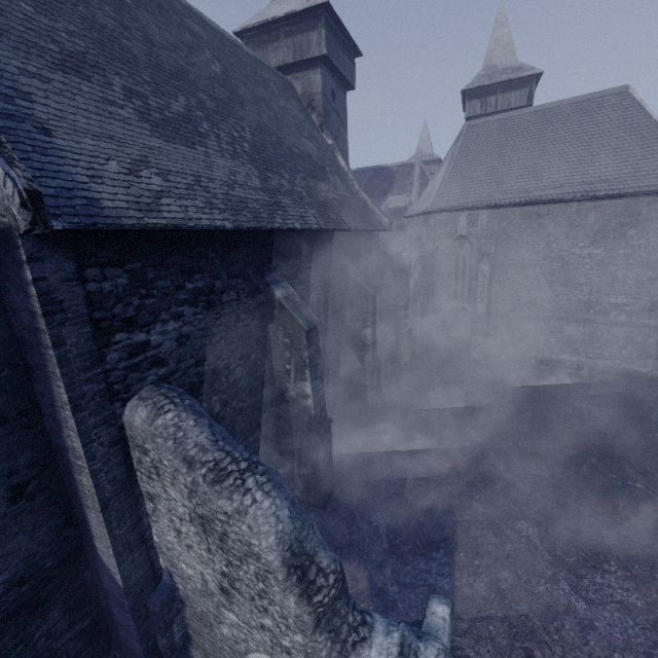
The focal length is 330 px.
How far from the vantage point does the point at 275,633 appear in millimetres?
4074

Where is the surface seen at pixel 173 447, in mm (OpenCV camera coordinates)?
(-1994, 1520, 4211)

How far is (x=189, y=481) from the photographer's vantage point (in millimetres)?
4098

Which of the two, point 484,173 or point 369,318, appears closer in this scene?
point 369,318

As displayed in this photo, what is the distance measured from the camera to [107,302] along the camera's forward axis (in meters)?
4.28

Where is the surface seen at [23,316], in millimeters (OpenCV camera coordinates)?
(-3528, -148, 3795)

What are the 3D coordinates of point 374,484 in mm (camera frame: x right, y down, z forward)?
(1269, 4320, 9125)

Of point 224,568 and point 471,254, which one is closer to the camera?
point 224,568

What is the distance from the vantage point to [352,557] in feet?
23.3

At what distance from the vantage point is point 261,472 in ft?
14.0

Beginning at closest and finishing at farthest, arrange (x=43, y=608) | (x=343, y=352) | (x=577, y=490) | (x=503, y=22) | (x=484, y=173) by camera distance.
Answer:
(x=43, y=608), (x=577, y=490), (x=343, y=352), (x=484, y=173), (x=503, y=22)

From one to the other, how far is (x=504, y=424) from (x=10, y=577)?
12610mm

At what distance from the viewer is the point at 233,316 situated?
649cm

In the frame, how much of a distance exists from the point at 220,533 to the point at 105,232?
12.7 feet

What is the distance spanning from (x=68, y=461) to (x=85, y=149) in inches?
161

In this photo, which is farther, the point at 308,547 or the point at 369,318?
the point at 369,318

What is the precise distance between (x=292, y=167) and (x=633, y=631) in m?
12.6

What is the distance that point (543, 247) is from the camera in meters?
14.9

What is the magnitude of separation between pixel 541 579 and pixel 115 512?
7.72m

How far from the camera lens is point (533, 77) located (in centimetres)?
1978

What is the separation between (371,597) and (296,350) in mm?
5039

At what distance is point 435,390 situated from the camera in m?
14.4

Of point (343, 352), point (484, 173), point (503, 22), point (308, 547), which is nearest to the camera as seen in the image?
point (308, 547)
